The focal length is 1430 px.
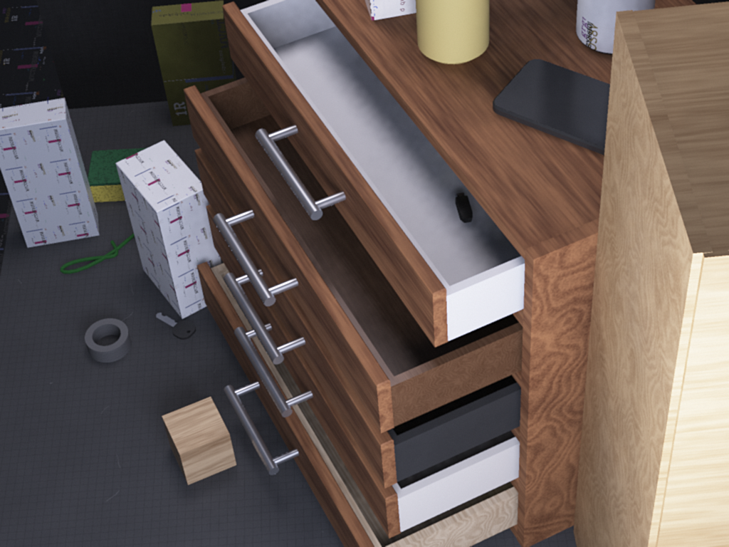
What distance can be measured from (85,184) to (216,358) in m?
0.27

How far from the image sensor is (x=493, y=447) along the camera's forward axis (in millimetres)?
1301

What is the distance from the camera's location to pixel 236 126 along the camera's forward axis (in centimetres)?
145.3

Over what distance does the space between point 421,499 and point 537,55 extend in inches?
16.03

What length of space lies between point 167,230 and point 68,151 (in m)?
0.18

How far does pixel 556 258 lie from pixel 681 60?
0.782 feet

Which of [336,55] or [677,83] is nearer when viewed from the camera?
[677,83]

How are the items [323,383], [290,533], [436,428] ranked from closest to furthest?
[436,428]
[323,383]
[290,533]

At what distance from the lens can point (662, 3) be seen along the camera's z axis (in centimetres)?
129.3

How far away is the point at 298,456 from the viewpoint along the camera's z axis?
56.63 inches

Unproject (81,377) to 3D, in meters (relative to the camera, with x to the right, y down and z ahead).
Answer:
(-0.311, 0.115, 1.577)

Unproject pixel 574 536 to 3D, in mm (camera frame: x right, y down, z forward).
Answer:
(205, 257, 1401)

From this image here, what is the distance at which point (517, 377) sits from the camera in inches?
48.24

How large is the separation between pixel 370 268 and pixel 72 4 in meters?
0.94

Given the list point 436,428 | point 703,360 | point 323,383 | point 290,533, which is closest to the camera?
point 703,360

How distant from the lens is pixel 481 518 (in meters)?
1.36

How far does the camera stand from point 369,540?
132.3 cm

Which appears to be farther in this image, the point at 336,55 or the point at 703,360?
the point at 336,55

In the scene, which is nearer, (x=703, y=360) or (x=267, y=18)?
(x=703, y=360)

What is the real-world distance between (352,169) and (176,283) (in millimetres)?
448

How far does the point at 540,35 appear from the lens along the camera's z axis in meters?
1.27

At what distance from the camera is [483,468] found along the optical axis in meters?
1.30

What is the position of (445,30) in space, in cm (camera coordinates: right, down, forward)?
(6.9, -20.7, 122.0)
